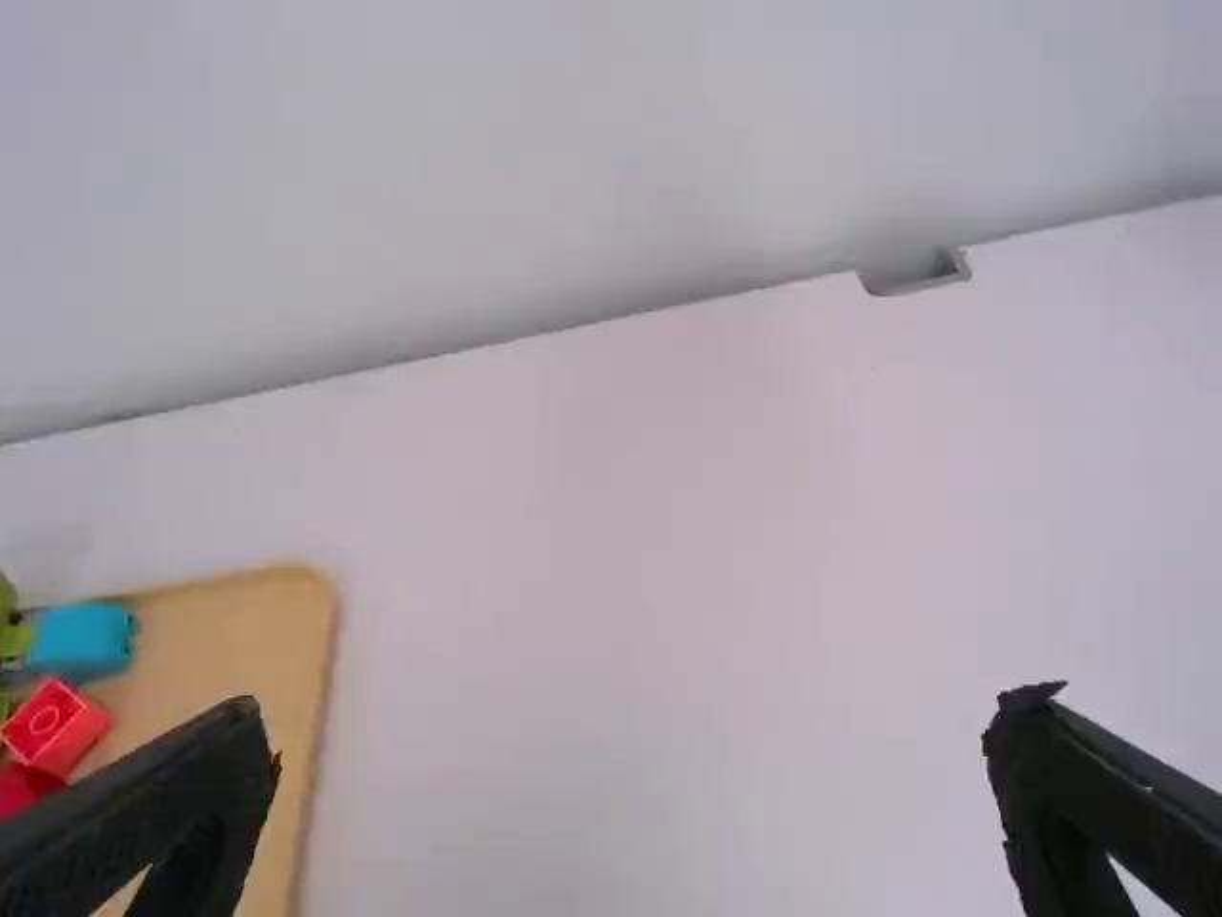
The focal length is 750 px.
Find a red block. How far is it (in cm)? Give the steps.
Position in the image: (58, 725)
Edge pixels: (25, 704), (83, 753)
Span in the image = sqrt((83 - 25)**2 + (753 - 704)**2) = 76 px
Real span ~ 3.8 cm
Distance = focal length * real span / span in the image = 750 * 3.8 / 76 = 37.5 cm
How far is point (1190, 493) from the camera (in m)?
0.353
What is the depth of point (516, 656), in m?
0.359
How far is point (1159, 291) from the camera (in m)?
0.435
